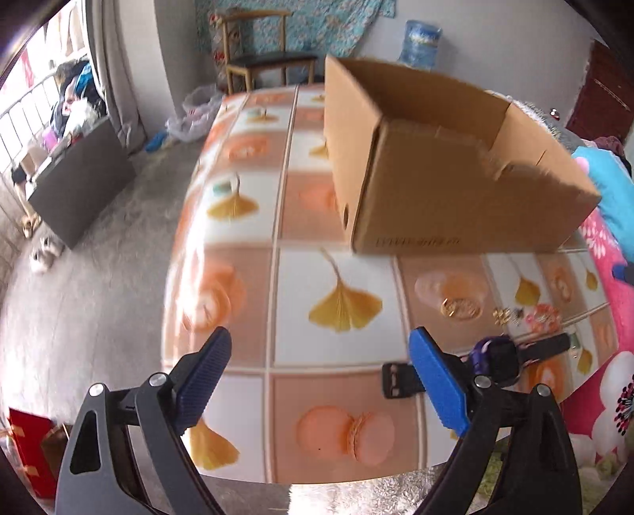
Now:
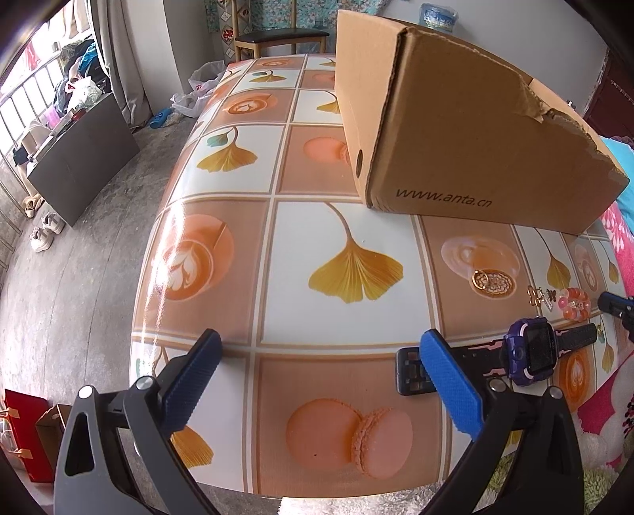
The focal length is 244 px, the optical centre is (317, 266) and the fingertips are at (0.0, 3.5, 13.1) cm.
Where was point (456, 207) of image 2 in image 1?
[428, 248]
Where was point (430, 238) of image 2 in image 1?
[406, 275]
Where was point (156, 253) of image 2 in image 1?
[178, 293]
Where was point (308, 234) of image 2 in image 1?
[306, 277]
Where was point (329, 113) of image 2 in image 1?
[319, 159]
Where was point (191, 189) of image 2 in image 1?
[205, 237]
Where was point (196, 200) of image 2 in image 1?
[210, 248]
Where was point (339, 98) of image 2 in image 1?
[328, 142]
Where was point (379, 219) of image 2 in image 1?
[363, 262]
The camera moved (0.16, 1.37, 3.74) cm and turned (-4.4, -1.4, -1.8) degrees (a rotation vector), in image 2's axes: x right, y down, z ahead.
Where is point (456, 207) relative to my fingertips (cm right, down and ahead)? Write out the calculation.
Same point in image 1: (428, 248)
Lens distortion: too large to triangulate
Depth by eye ≈ 14.6 cm
Right of the camera ≈ 9.7 cm
Down from the camera ≈ -4.1 cm
From the fingertips = (right, down, depth) − fingertips = (9.7, -4.1, 14.6) − (0.0, 3.5, 13.1) = (9.7, -7.6, 1.5) cm
Between the fingers? no
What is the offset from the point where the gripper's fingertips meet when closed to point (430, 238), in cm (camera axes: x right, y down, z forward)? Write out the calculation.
Same point in image 1: (406, 275)
Lens distortion: too large to triangulate
Depth by eye ≈ 14.7 cm
Right of the camera ≈ 7.5 cm
Down from the camera ≈ -1.9 cm
From the fingertips = (right, down, depth) − fingertips = (7.5, -1.9, 14.7) − (0.0, 3.5, 13.1) = (7.5, -5.4, 1.6) cm
Between the fingers? no
